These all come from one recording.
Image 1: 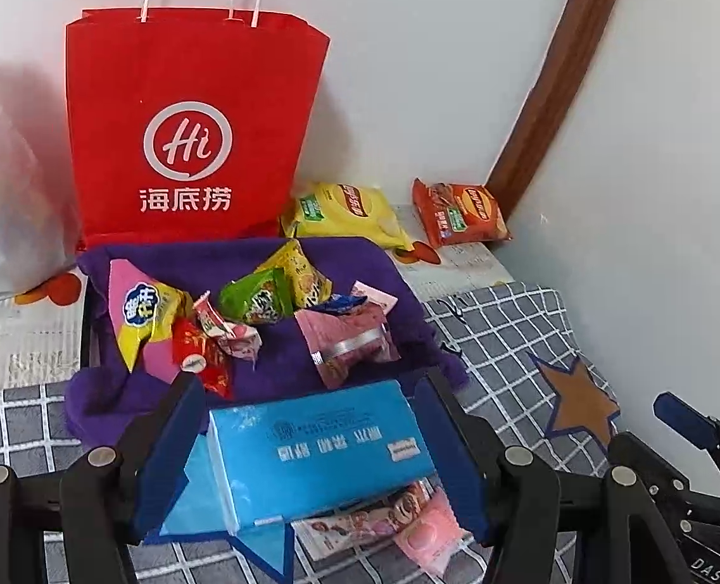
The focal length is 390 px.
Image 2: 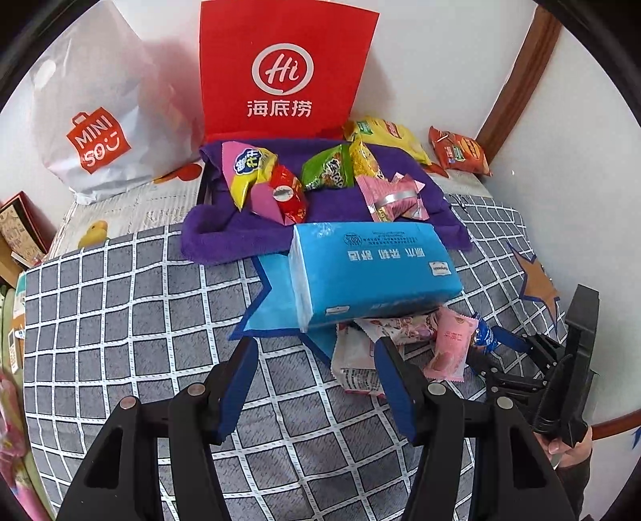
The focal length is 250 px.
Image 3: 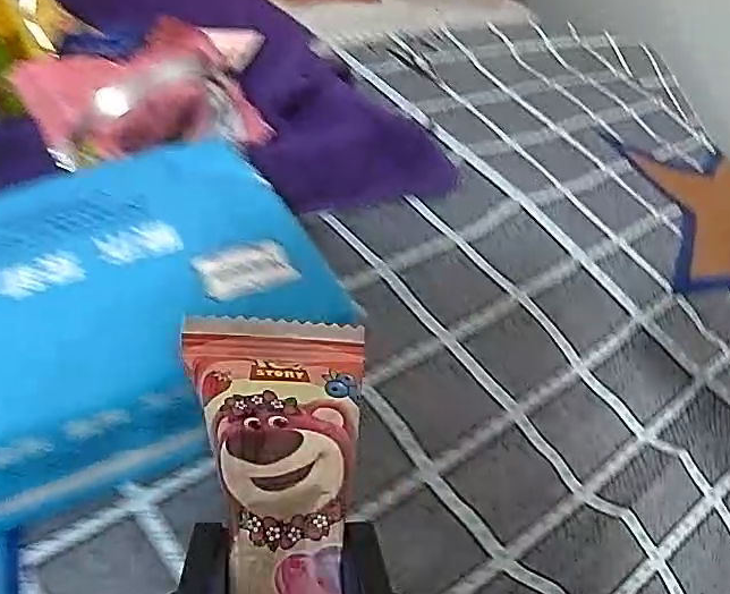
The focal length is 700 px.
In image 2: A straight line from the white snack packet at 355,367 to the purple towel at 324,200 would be two hundred fifteen millimetres long.
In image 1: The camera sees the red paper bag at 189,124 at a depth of two hundred ninety-nine millimetres.
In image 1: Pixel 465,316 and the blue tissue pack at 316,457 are three hundred four millimetres apart.
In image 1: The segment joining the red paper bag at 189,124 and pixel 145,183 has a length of seventy-five millimetres.
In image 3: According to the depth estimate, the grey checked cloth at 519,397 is two hundred fifty-two millimetres from the camera.
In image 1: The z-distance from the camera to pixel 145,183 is three hundred twenty-one millimetres.
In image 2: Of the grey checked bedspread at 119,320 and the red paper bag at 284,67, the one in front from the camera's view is the grey checked bedspread.
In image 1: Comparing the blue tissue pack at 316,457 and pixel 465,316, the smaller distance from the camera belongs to the blue tissue pack at 316,457.
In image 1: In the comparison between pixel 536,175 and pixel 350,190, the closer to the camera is pixel 350,190.
